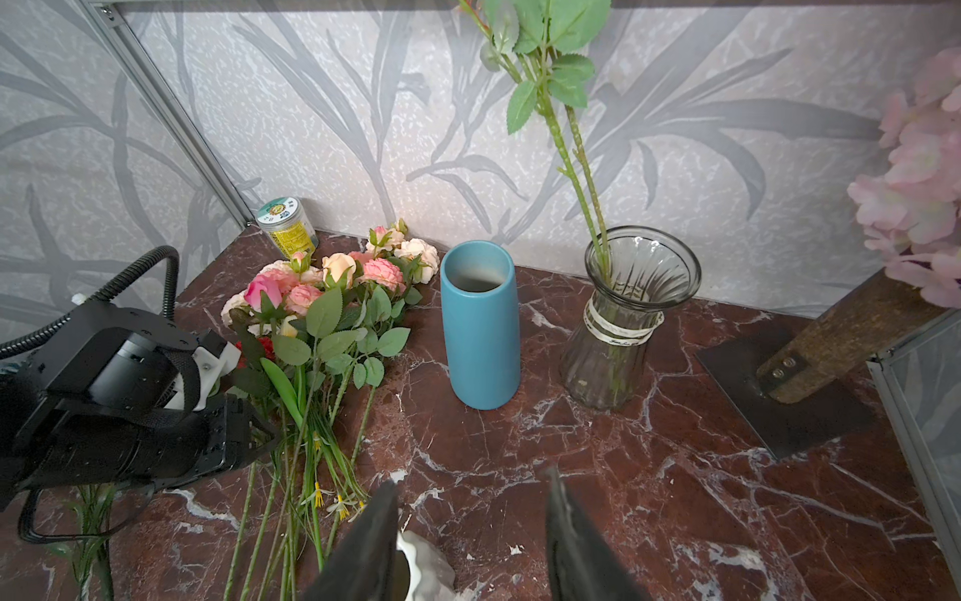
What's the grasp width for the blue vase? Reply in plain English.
Around 3.1 inches across.
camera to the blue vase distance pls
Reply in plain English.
13.2 inches or so.
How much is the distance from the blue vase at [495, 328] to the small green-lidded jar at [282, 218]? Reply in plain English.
It comes to 19.7 inches.
